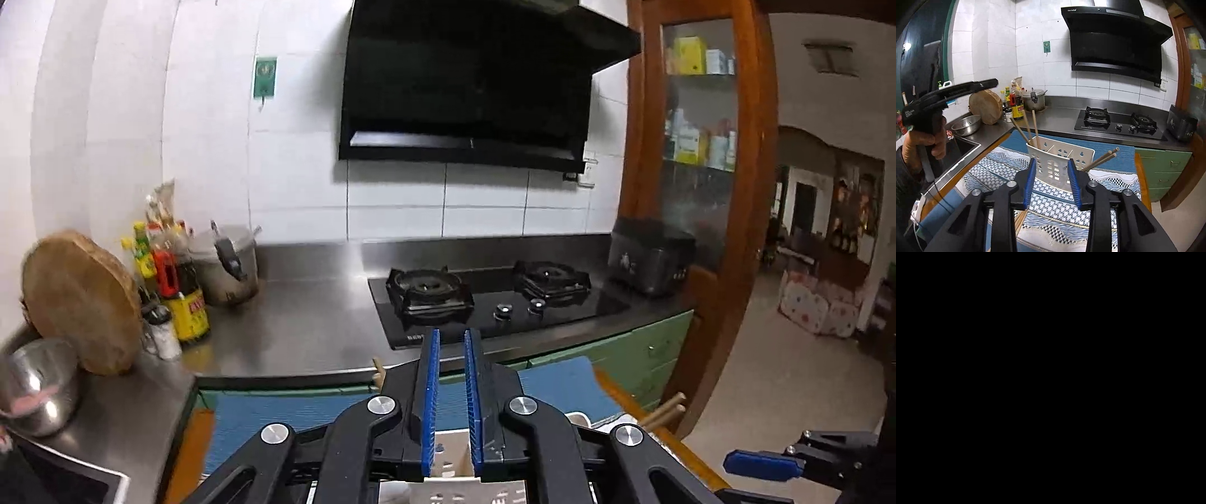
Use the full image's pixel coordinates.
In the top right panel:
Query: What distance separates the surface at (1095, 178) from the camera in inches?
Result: 15.3 inches
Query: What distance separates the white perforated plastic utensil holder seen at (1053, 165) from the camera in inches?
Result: 12.5 inches
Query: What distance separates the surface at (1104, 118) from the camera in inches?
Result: 33.7 inches
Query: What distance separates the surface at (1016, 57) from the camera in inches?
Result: 43.9 inches
